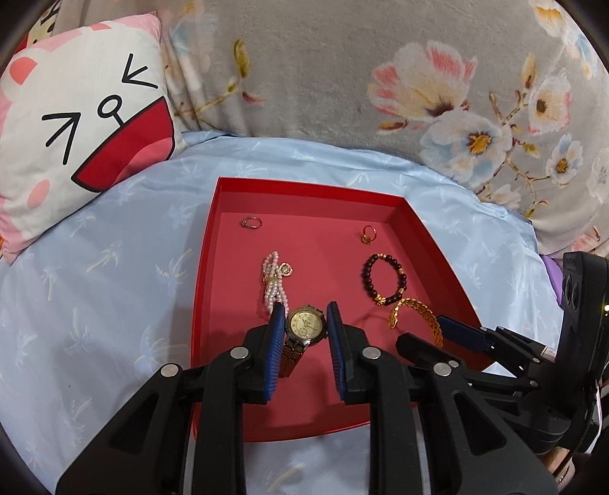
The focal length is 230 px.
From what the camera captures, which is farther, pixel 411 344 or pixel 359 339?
pixel 411 344

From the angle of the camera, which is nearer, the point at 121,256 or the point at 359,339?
the point at 359,339

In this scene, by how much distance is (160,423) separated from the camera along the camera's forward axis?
0.040 meters

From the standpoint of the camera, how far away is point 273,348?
81 mm

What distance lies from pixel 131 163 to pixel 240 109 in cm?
21.6

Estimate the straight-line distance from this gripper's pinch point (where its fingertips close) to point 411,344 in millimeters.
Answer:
79

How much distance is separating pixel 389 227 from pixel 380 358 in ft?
0.910

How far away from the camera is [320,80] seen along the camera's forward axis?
31.5cm

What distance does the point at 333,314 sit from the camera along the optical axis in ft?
0.340

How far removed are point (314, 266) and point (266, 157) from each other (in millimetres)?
205

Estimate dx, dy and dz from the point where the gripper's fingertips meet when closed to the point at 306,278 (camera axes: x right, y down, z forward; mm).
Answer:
(2, -4, 100)

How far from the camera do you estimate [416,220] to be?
0.898ft

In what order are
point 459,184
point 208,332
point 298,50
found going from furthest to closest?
point 459,184 > point 298,50 > point 208,332

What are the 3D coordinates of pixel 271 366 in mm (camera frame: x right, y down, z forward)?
(-12, 42, 74)

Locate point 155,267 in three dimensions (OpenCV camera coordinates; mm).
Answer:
(-145, 19, 194)

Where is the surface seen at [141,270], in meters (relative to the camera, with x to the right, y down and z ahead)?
(-0.158, 0.023, 0.187)

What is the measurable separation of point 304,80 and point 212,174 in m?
0.218

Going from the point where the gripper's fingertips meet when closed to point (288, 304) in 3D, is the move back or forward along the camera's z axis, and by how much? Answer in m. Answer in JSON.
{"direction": "forward", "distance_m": 0.074}

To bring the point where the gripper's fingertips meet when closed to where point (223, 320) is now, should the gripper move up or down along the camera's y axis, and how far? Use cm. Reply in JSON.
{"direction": "down", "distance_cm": 2.5}

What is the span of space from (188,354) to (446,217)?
419 millimetres

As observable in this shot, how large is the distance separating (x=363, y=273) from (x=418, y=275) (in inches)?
3.13

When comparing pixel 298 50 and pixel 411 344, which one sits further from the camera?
pixel 298 50

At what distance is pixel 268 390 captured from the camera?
2.56 inches

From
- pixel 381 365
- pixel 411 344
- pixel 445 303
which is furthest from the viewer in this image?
pixel 445 303

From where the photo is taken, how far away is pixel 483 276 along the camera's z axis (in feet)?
0.967

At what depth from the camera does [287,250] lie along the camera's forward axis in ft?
0.821

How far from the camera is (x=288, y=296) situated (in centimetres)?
21.1
